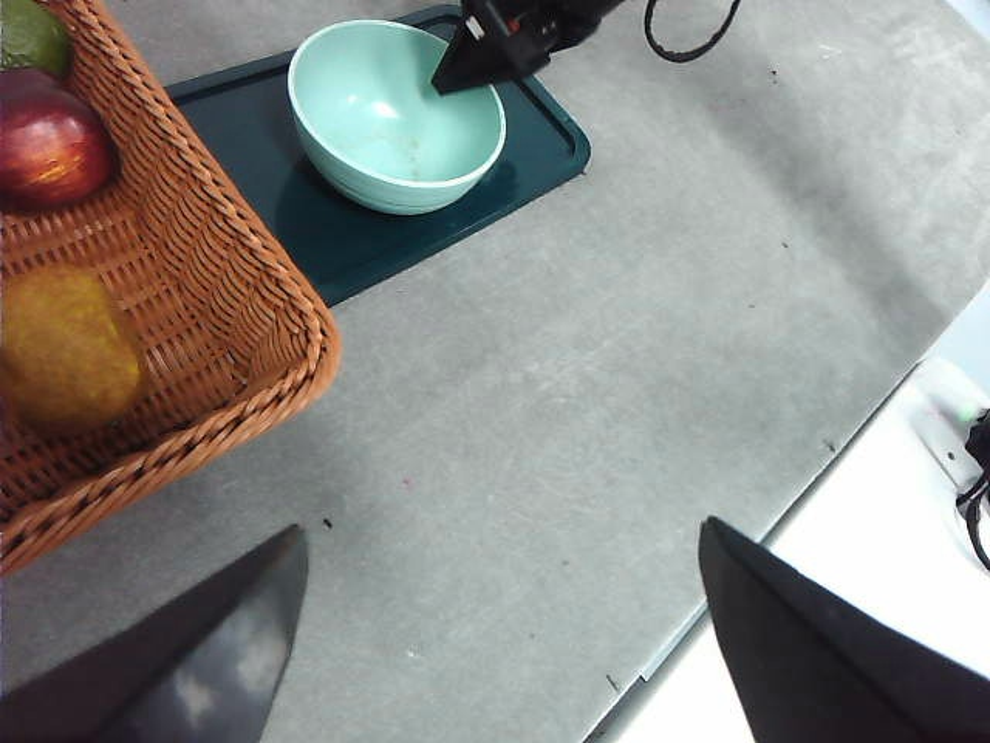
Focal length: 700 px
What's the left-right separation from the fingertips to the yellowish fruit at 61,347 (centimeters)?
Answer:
Left: 17.6 centimetres.
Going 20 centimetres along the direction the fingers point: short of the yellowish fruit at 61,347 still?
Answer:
No.
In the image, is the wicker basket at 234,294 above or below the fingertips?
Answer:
Above.
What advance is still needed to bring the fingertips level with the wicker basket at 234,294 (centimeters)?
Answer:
~21.8 centimetres.
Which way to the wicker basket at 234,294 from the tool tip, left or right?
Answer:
Left.
